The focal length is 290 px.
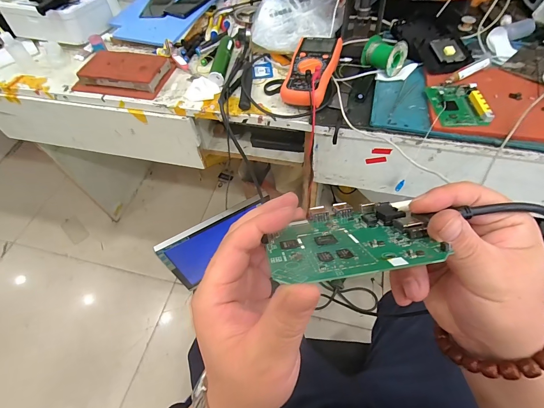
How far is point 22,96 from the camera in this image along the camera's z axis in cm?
69.2

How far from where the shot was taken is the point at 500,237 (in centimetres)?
19.0

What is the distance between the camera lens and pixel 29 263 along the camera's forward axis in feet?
4.286

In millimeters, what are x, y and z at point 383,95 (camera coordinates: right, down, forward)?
(218, -212, 566)

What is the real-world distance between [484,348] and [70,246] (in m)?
1.574

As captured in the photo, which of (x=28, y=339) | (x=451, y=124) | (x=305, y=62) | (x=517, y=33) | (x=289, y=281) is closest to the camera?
(x=289, y=281)

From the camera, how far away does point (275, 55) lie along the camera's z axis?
2.226ft

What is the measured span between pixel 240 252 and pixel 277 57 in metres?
0.612

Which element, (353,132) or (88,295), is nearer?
(353,132)

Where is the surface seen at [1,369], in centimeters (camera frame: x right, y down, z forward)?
(-104.0, 63.5, 111.9)

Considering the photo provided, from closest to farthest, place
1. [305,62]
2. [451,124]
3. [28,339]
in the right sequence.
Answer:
[451,124]
[305,62]
[28,339]

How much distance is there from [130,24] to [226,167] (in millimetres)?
851

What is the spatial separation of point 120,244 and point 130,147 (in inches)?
31.07

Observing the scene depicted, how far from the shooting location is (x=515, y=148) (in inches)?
19.30

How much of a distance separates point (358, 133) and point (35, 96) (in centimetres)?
73.7

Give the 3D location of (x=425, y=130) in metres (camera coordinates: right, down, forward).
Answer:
(0.269, -0.128, 0.509)

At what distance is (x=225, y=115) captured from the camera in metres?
0.582

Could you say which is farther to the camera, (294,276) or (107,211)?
(107,211)

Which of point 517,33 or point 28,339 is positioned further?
point 28,339

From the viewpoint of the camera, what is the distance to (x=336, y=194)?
136.2cm

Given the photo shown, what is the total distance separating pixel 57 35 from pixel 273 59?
55.4cm

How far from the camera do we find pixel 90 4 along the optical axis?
73.4 cm

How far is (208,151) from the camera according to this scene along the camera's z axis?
0.754 meters
